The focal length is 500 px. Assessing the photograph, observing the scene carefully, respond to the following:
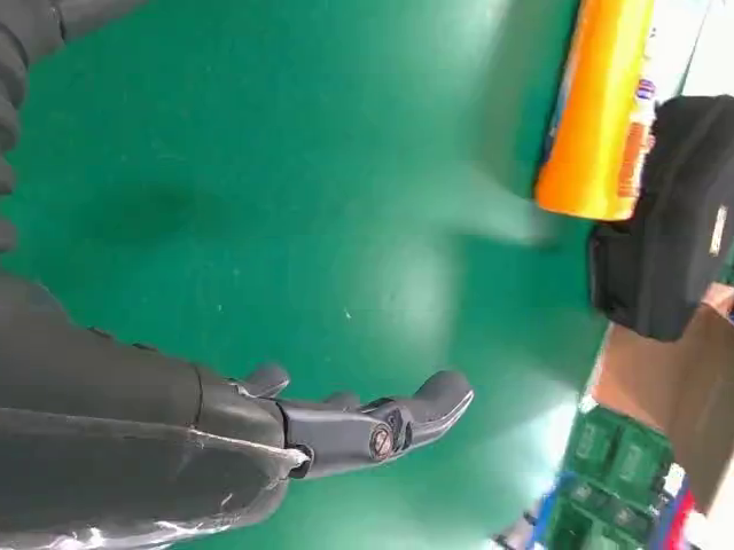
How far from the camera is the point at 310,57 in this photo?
240 mm

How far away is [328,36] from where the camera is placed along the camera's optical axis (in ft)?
0.805

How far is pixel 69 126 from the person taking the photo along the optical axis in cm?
17.3

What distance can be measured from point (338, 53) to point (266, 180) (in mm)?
77

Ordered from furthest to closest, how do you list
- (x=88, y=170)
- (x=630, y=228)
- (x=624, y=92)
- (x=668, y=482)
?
(x=668, y=482), (x=630, y=228), (x=624, y=92), (x=88, y=170)

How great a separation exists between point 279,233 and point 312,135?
53 millimetres

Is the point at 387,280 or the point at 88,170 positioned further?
the point at 387,280

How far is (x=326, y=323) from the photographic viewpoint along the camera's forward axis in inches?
11.82

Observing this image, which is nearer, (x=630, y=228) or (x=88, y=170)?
(x=88, y=170)

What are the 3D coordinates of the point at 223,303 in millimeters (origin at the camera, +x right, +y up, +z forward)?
(-71, -14, 241)

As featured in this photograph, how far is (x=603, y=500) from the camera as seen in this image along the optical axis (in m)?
2.527

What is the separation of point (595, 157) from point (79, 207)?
372 mm

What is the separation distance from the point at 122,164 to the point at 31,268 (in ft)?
0.168

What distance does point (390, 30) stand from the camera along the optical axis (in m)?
0.274

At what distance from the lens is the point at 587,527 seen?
2575 millimetres

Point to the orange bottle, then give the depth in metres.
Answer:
(598, 108), 0.393 metres

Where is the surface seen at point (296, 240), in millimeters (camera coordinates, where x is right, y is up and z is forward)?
(-38, 19, 265)

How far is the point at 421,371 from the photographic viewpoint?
0.395 metres
